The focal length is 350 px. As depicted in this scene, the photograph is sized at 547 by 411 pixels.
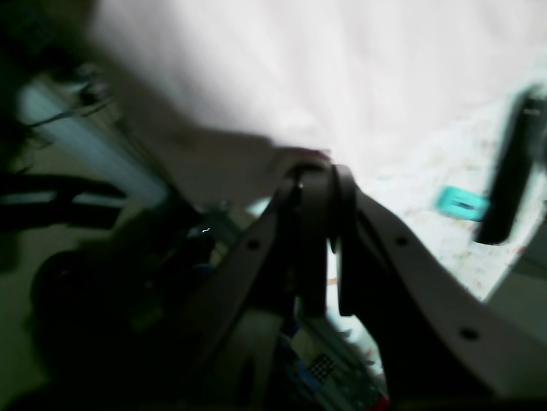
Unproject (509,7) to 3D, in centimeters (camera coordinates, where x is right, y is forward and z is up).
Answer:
(16.6, 22.4, 14.0)

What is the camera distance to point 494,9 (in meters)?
0.214

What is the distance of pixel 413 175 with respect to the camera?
246 millimetres

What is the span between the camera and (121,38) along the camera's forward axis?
12.8cm

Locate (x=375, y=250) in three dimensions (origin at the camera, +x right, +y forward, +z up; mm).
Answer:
(24, 80, -11)

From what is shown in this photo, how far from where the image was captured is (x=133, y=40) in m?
0.128

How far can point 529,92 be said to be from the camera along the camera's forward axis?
12.21 inches

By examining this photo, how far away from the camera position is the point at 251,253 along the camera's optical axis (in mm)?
81

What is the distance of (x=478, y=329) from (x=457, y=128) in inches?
9.43

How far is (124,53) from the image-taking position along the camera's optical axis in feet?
0.433

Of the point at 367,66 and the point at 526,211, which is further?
the point at 526,211

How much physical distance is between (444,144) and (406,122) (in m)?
0.059

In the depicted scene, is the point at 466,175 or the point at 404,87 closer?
the point at 404,87

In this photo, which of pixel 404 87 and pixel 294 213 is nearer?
pixel 294 213

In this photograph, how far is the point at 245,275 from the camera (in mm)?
75

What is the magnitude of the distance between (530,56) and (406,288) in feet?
1.068
